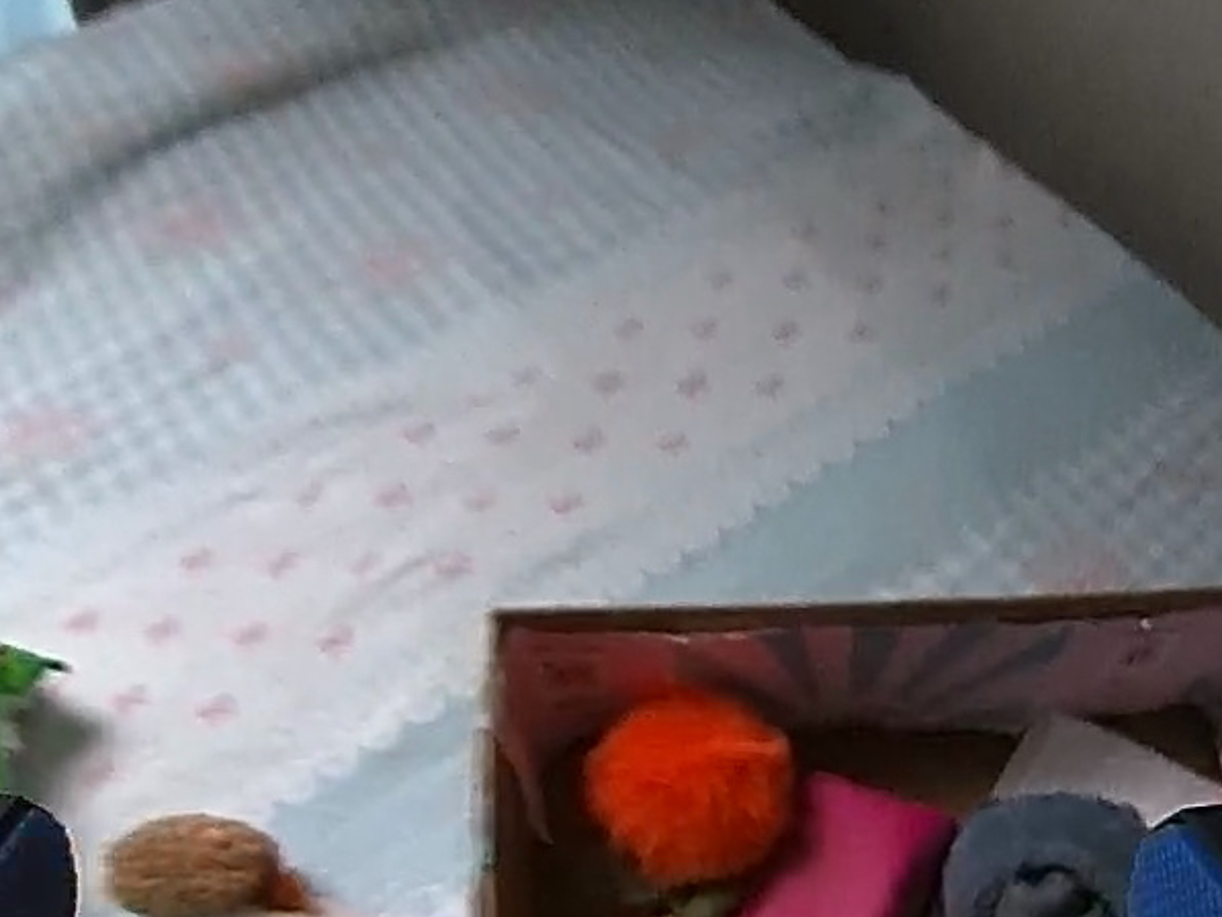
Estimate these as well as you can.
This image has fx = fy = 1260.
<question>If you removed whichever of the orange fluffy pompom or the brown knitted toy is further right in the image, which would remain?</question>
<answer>the brown knitted toy</answer>
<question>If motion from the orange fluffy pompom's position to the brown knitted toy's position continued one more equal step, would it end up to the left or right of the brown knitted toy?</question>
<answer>left</answer>
